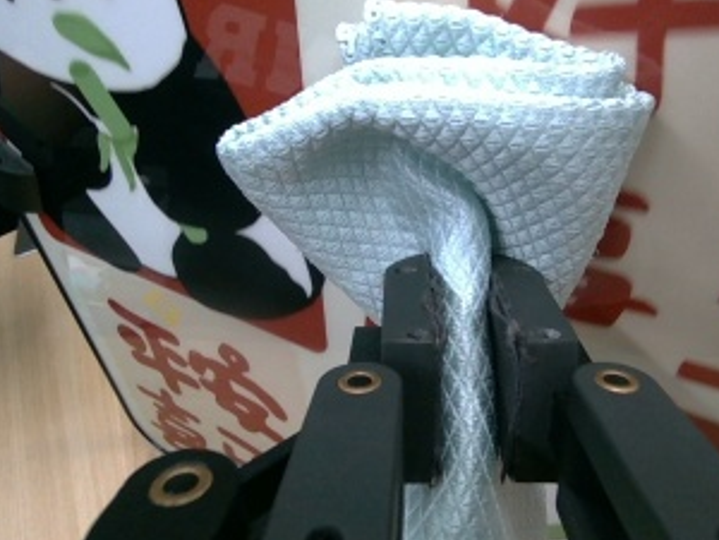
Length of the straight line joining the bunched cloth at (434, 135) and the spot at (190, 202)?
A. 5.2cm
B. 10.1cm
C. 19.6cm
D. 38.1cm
B
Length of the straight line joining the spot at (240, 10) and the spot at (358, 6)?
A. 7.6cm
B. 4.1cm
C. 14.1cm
B
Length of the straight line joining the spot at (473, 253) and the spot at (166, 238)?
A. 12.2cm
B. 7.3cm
A
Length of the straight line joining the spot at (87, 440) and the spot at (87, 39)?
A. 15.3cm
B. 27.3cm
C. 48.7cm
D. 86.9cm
B
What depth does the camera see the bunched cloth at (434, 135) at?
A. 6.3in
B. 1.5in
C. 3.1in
C
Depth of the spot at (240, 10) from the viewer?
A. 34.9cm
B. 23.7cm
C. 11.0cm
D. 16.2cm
C
